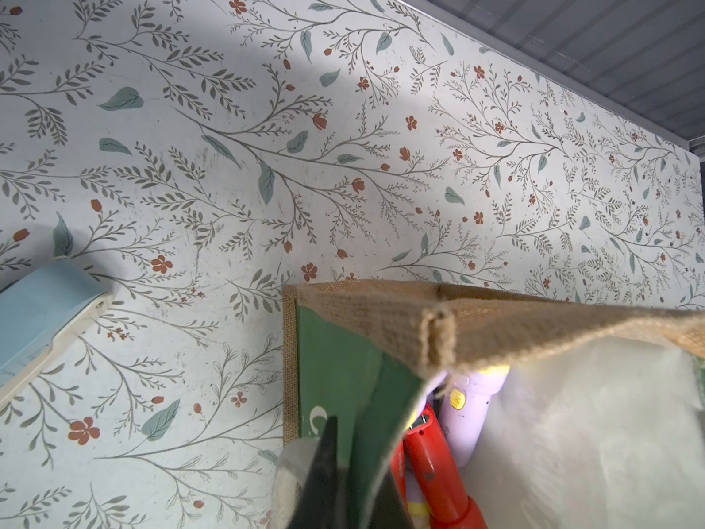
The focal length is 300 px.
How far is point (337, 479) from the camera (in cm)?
6.9
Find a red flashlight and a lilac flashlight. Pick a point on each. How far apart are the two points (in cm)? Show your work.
Red flashlight: at (455, 513), depth ≈ 23.4 cm
Lilac flashlight: at (467, 402), depth ≈ 25.4 cm
Gap across the image ≈ 7.5 cm
Depth gap = 25.4 − 23.4 = 2.0 cm
Straight-line distance = √(gap across the image² + depth gap²) = √(7.5² + 2.0²) = 7.8 cm
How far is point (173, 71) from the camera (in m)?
0.274
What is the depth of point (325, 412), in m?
0.103
